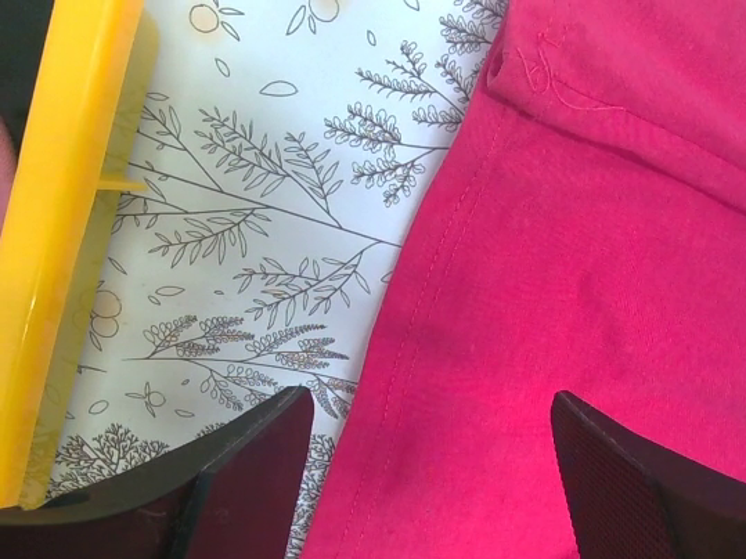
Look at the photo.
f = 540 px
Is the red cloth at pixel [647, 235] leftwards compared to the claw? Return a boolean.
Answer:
false
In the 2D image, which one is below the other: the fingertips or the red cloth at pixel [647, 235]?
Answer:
The fingertips appear below the red cloth at pixel [647, 235] in the 2D image.
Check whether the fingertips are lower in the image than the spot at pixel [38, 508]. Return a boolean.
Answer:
False.
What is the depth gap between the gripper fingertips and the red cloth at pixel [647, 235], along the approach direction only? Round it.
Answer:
Projected onto the approach axis, the distance from the fingertips to the red cloth at pixel [647, 235] comes to 7cm.
